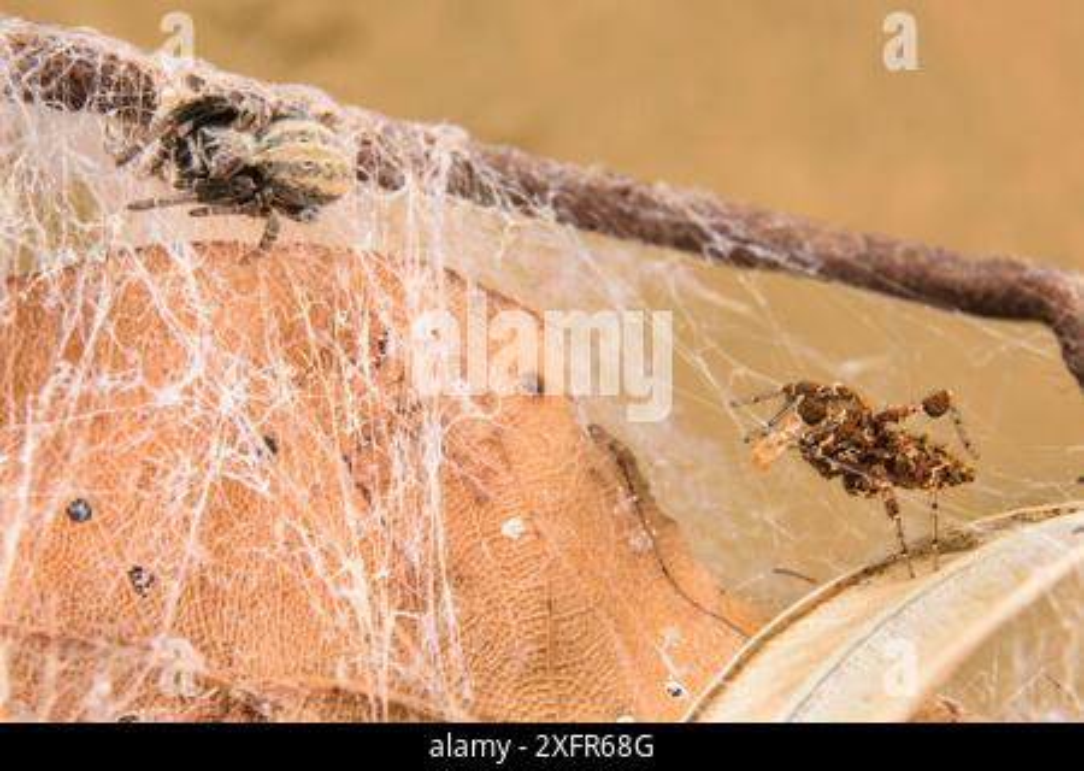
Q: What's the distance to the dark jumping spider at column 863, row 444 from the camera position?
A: Approx. 8 cm.
